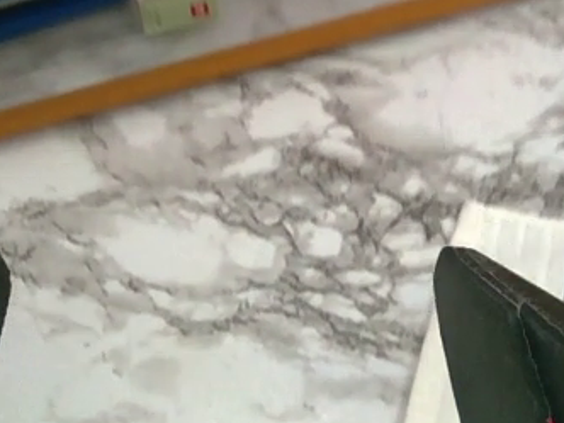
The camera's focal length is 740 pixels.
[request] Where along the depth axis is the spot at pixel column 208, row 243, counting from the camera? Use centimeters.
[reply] 45.8 cm
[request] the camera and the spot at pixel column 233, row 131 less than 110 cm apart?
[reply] yes
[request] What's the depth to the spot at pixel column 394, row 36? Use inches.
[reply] 20.8 in
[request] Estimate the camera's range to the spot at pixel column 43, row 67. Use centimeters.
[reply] 53.1 cm
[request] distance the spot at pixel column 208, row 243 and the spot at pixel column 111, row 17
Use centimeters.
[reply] 20.7 cm
